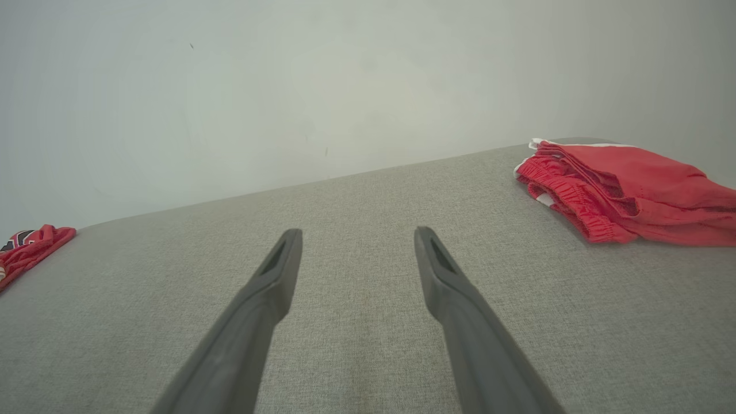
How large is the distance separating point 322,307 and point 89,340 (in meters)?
0.23

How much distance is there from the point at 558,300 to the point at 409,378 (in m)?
0.12

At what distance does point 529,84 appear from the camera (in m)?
0.51

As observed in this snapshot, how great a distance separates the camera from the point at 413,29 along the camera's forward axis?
0.48m

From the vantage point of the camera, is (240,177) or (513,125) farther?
(240,177)

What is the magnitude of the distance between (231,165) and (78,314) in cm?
41.1

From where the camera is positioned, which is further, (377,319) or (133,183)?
(133,183)

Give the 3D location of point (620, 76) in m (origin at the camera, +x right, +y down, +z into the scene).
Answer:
(0.470, -0.285, 0.497)

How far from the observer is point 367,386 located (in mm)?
176

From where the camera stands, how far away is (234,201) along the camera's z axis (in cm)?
45.4

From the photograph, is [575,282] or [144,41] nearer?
[575,282]

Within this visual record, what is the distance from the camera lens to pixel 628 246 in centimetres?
21.9

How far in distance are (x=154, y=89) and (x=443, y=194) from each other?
60.8cm

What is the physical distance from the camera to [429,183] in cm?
36.9

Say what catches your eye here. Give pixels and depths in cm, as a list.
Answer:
- folded garment (627,184): 21.1 cm

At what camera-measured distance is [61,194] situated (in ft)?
2.20

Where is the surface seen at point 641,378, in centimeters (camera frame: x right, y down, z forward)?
(15.5, 8.6, 14.9)

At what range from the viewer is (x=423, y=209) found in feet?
1.03
